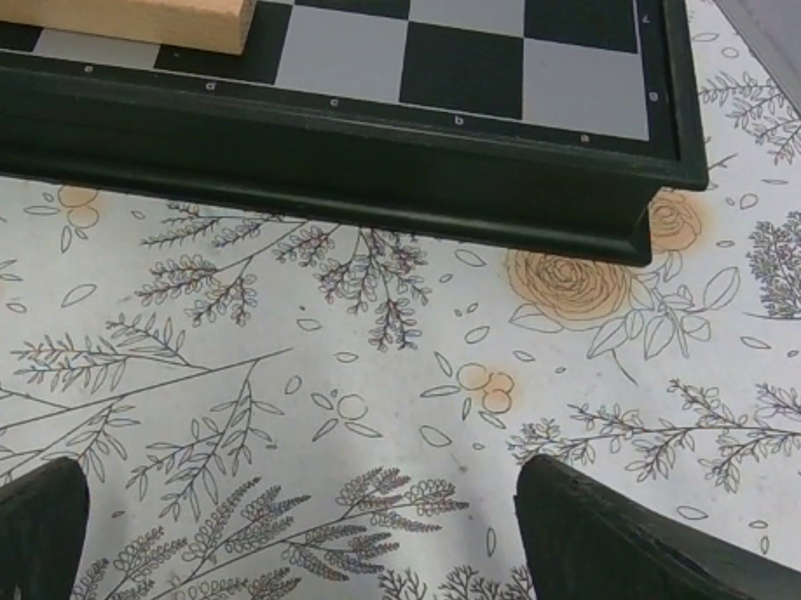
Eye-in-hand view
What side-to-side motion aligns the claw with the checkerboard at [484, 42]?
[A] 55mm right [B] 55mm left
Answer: [A]
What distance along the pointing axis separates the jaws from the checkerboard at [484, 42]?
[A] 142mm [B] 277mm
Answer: [A]
